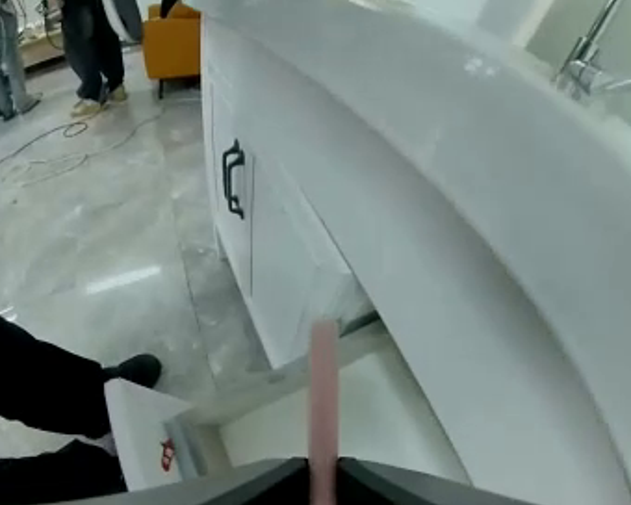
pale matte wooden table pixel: Not in the image
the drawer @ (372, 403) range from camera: 238 millimeters
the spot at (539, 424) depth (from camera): 77 millimeters
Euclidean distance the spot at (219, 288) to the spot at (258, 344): 238 millimeters
